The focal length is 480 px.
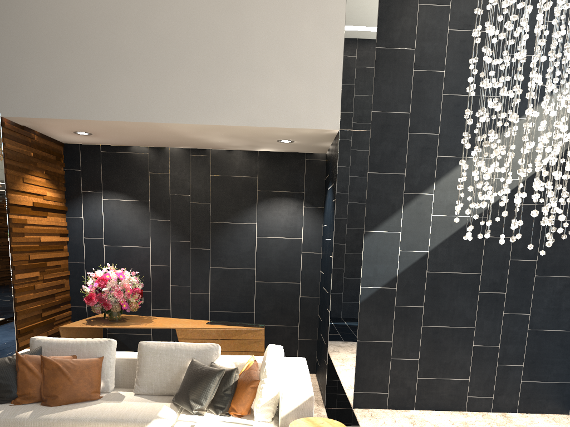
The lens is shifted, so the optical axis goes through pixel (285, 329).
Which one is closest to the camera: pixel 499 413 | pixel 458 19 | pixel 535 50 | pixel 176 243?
pixel 535 50

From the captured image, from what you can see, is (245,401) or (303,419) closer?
(303,419)

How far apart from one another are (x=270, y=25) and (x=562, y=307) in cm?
397

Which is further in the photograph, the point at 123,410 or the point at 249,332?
the point at 249,332

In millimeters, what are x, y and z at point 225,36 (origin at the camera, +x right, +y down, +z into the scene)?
(-552, -2697, 4424)

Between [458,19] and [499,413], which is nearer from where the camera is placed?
[458,19]

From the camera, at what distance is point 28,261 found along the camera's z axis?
5.11 meters

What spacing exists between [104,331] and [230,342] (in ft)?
6.24

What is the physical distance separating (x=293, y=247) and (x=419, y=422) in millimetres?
2661

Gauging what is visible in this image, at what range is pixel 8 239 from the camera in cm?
474

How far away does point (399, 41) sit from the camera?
4.45 metres

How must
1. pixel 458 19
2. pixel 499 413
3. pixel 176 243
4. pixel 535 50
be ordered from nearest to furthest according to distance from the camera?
pixel 535 50 < pixel 458 19 < pixel 499 413 < pixel 176 243

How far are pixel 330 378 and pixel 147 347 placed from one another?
195 cm

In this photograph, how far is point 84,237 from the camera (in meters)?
6.01

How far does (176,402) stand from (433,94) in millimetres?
3676

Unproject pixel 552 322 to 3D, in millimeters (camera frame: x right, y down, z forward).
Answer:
(2765, -67, 4961)

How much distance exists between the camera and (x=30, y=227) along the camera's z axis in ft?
16.8

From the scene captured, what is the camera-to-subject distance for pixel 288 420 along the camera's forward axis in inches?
137

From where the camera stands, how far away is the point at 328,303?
16.5 ft

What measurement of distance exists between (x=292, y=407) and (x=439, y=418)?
212 centimetres

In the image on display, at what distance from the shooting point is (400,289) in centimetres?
488

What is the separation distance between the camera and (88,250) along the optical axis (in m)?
6.04

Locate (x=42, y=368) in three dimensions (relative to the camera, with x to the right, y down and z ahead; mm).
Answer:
(-1902, 312, 3766)
